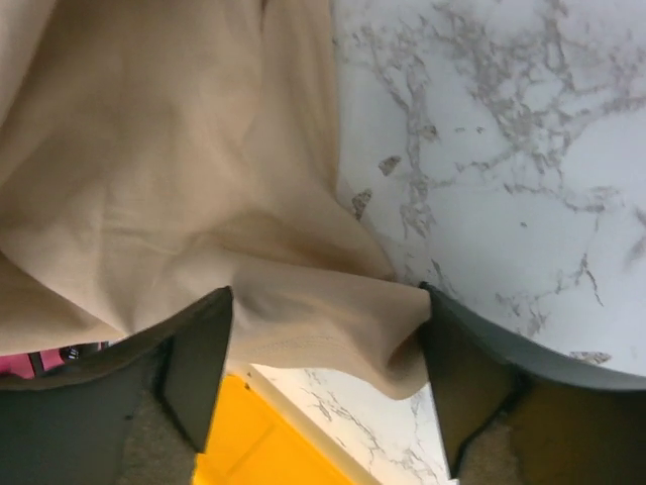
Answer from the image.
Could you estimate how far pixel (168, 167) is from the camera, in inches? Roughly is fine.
7 in
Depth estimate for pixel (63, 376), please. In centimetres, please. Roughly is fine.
7 cm
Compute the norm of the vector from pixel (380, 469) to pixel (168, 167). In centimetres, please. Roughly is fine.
19 cm
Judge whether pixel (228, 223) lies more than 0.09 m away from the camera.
yes
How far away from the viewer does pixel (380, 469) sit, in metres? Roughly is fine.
0.22 m
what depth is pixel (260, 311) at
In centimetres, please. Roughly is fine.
15 cm
